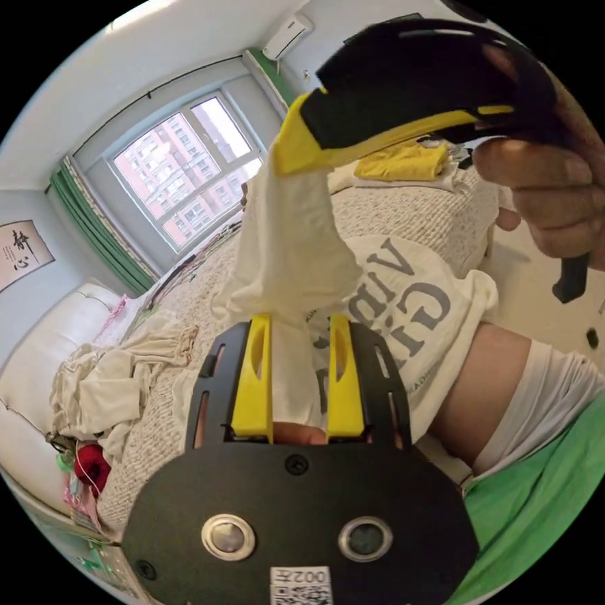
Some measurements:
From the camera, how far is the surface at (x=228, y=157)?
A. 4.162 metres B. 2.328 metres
B.
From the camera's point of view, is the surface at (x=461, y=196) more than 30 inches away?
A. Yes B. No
B.
